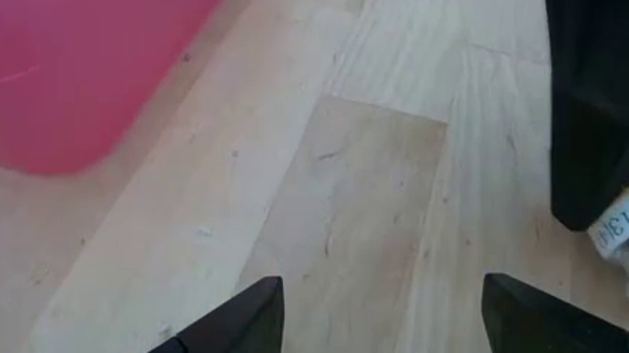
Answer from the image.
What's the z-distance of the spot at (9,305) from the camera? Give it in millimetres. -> 131 millimetres
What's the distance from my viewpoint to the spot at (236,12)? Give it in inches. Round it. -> 8 inches
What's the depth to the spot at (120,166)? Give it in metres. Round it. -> 0.16 metres
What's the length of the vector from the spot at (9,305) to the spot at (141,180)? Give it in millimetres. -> 50 millimetres
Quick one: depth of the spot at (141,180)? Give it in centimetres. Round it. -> 16 centimetres
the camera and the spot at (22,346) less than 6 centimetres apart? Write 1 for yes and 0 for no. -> 0
